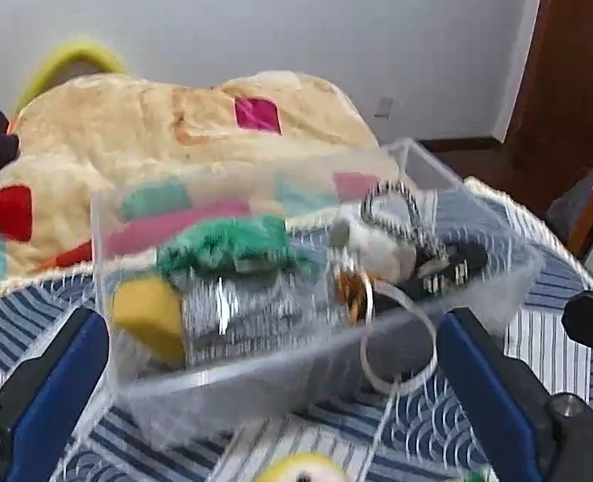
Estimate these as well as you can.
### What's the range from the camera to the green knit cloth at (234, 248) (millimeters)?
I'd say 222 mm.

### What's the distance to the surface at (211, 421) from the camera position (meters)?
Roughly 0.211 m from the viewpoint.

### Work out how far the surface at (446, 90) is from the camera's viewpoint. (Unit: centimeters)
The camera is 200.4 cm from the surface at (446, 90).

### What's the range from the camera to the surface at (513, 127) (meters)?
About 2.204 m.

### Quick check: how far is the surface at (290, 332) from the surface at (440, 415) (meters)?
Best guess: 0.115 m.

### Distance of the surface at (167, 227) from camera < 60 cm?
yes

